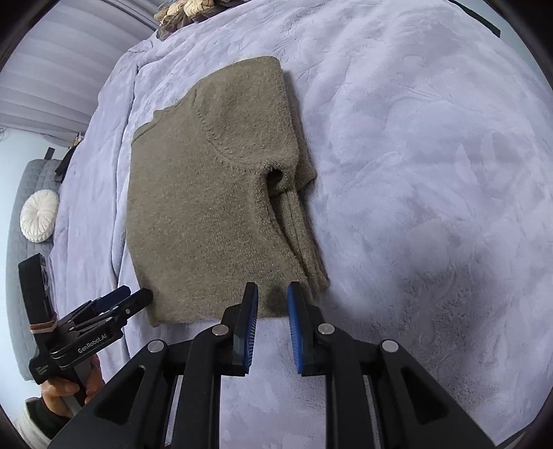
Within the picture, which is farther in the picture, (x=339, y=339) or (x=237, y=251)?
(x=237, y=251)

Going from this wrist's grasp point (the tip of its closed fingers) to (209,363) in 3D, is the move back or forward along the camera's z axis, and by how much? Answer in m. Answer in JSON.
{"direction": "back", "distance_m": 0.070}

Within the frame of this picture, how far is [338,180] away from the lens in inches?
5.44

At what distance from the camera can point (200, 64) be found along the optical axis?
9.21 inches

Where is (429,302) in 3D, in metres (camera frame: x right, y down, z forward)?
(0.089, 0.038, 0.092)

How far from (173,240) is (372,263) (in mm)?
154

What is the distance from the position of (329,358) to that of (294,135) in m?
0.142

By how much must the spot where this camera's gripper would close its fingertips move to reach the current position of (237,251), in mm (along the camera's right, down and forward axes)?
(-25, -26, 13)

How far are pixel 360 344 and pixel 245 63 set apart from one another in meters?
0.242

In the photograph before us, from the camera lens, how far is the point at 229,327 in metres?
0.080

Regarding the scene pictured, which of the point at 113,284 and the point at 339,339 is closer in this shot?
the point at 339,339

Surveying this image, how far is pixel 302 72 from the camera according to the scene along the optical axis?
16.1cm

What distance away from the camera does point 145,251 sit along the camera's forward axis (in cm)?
18.4

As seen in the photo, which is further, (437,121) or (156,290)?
(156,290)

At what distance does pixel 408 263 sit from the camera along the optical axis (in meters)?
0.104

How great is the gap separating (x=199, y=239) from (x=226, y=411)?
0.604ft

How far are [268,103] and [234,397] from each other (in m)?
0.264

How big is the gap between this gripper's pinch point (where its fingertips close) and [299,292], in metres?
0.030

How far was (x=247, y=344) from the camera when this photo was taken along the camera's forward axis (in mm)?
73

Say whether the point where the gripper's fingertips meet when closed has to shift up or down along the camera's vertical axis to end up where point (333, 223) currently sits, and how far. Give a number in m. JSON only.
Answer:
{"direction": "up", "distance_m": 0.044}

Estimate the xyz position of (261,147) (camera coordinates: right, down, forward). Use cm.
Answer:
(-0.8, -6.4, 14.6)

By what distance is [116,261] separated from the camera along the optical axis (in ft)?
1.028

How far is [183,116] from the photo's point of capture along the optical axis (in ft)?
0.617

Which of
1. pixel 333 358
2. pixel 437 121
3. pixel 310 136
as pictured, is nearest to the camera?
pixel 333 358

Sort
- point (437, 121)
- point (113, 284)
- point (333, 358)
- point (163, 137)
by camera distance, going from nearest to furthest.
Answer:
point (333, 358)
point (437, 121)
point (163, 137)
point (113, 284)

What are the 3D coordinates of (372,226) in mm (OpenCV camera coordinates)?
(61, -6, 121)

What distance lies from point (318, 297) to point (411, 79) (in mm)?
176
